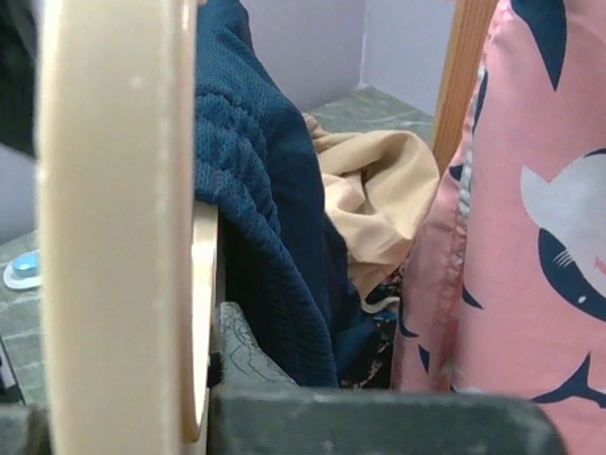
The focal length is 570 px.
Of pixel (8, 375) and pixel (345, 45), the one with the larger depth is pixel (345, 45).
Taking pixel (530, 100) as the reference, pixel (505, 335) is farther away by 63 mm.
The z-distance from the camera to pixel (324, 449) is 32 mm.
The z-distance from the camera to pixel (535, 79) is 262 mm.
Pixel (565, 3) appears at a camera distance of 238 mm.
